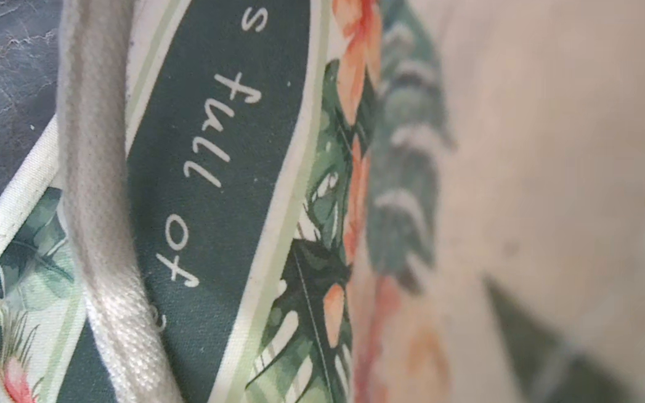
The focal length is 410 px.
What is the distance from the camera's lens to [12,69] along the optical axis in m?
0.253

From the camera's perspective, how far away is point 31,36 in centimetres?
25.4

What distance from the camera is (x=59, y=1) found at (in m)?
0.255

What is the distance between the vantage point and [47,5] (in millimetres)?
254

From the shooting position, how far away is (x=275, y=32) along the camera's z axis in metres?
0.105
